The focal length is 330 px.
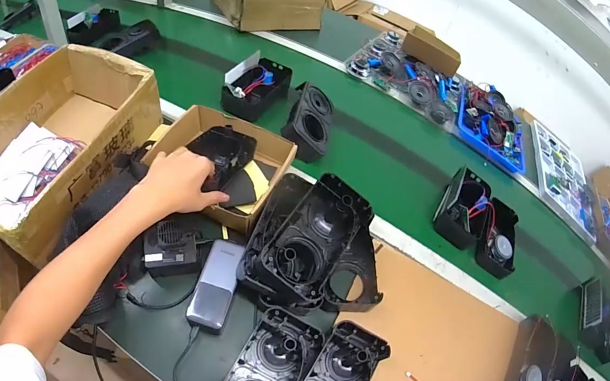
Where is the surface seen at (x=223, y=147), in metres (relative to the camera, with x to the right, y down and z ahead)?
(-0.145, -0.078, 0.580)

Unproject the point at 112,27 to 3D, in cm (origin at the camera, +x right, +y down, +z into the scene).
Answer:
(-61.4, -56.6, 86.6)

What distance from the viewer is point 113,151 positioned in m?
0.48

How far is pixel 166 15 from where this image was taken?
3.433 feet

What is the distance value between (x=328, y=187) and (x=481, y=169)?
55.2 cm

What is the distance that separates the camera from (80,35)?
78.0 cm

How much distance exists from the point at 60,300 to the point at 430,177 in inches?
27.26

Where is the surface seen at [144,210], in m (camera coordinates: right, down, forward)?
(-0.188, 0.022, 0.354)

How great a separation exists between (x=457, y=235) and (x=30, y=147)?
2.930 feet

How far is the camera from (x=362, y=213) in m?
0.49

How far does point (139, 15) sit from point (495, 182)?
1.40 metres

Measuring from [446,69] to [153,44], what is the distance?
2.928ft

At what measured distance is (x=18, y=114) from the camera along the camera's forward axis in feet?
1.62

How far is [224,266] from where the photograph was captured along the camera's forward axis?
0.44 metres

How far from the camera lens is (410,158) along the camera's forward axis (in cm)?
69.8

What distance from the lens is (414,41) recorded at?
0.93 m

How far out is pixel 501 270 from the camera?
0.60m

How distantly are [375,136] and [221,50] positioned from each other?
0.62 metres
